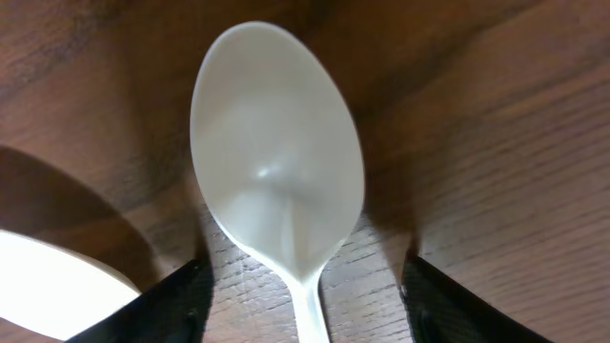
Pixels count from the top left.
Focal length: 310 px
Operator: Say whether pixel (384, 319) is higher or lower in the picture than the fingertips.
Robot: lower
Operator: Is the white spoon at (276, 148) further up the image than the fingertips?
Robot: yes
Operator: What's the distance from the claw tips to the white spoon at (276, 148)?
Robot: approximately 4.4 cm
